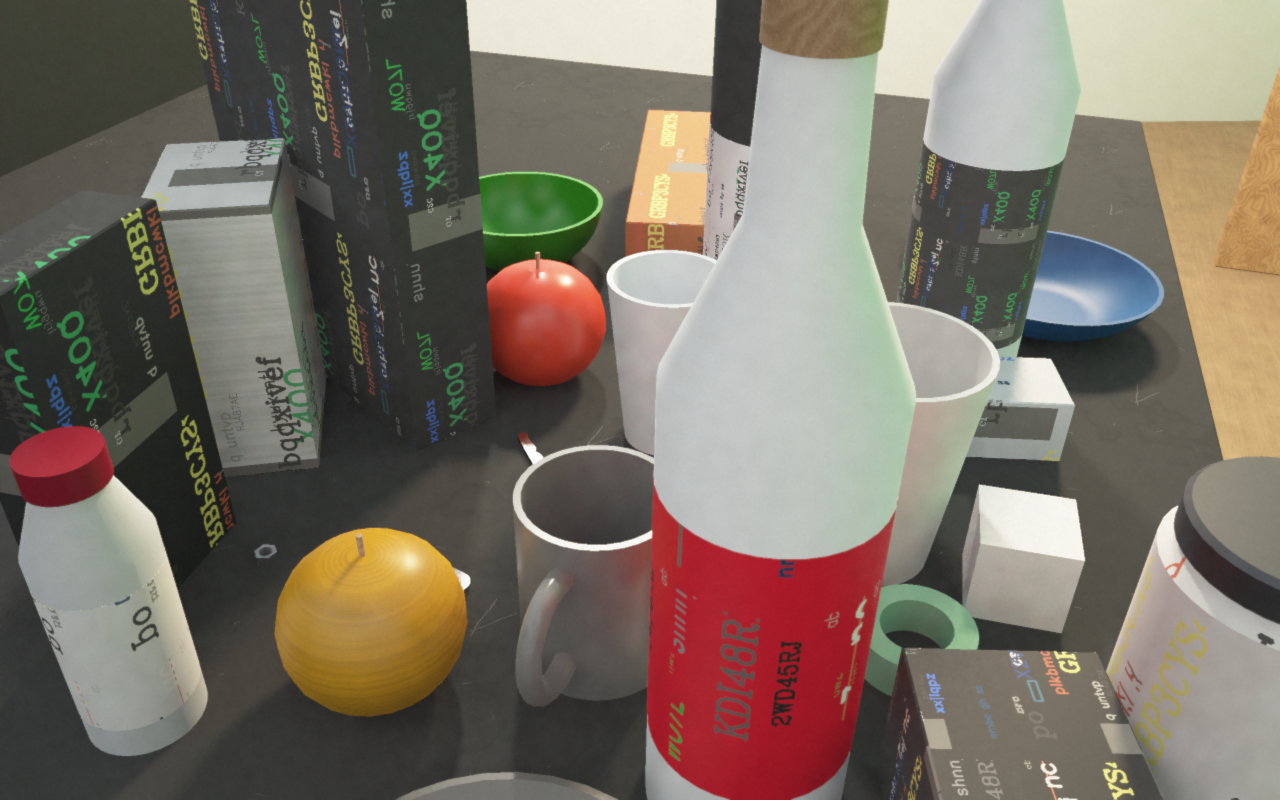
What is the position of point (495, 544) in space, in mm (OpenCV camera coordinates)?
(-72, 72, 532)

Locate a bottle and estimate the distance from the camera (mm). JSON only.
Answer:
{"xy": [105, 595], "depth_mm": 380}

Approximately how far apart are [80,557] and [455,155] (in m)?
0.259

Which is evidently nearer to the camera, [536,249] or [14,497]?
[14,497]

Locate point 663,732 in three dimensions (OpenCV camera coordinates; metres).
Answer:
(0.008, 0.116, 0.371)

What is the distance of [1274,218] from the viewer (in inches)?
98.48

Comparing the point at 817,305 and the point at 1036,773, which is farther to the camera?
the point at 1036,773

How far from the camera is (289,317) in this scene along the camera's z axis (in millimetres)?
531

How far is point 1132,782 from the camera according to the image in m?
0.338

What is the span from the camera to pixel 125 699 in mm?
407

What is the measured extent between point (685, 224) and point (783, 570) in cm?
44.3

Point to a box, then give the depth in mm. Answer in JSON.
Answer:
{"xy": [245, 299], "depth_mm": 521}

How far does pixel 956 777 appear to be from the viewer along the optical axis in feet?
1.112

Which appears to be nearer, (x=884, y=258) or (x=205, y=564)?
(x=205, y=564)

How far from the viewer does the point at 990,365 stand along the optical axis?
468 millimetres

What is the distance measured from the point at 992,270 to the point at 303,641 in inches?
16.06

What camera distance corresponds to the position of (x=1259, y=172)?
246.0cm

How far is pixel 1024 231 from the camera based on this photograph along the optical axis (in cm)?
58.2

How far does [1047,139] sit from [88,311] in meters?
0.460
